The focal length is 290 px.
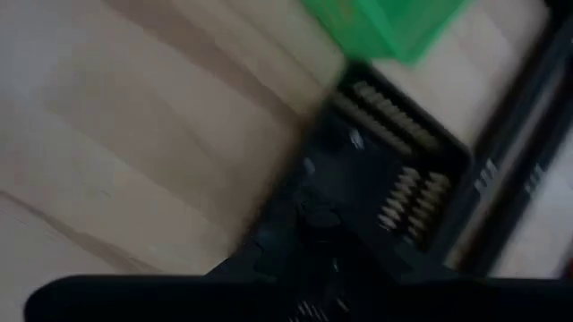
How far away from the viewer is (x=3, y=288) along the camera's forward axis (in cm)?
15.3

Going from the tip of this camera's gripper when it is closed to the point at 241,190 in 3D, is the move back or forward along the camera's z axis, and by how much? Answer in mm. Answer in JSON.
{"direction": "forward", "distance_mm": 81}

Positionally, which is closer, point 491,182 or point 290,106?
point 290,106

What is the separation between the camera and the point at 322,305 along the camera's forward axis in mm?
201

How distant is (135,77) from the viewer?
0.168 metres

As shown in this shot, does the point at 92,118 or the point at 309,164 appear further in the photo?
the point at 309,164

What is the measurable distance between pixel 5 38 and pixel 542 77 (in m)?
0.377

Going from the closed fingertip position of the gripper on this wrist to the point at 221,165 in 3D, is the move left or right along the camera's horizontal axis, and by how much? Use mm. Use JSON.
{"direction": "left", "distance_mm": 54}

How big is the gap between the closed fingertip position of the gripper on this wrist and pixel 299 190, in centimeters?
8.7

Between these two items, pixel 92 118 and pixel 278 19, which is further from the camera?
pixel 278 19

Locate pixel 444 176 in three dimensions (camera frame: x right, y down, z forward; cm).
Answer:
(10.2, 0.9, 19.0)

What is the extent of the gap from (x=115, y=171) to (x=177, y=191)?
0.120 feet

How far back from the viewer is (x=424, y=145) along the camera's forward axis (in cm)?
19.3

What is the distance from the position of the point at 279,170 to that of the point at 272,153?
12mm

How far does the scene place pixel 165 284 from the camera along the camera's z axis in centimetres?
3.5

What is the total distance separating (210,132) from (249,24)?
7.4 centimetres

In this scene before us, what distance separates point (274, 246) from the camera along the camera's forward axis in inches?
2.73

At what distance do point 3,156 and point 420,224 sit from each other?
0.801 ft

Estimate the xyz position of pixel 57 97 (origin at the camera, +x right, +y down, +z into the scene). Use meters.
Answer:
(-0.126, -0.035, 0.156)

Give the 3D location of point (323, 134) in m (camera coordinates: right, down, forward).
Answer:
(0.024, -0.019, 0.200)

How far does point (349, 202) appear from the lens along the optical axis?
209 mm

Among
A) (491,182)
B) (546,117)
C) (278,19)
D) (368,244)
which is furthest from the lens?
(546,117)

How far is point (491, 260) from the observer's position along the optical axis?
23.3cm

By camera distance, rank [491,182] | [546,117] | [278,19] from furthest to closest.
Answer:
1. [546,117]
2. [491,182]
3. [278,19]

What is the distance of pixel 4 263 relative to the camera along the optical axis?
0.153 m

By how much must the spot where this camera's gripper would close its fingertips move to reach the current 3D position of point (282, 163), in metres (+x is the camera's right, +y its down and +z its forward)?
(-0.015, -0.018, 0.088)
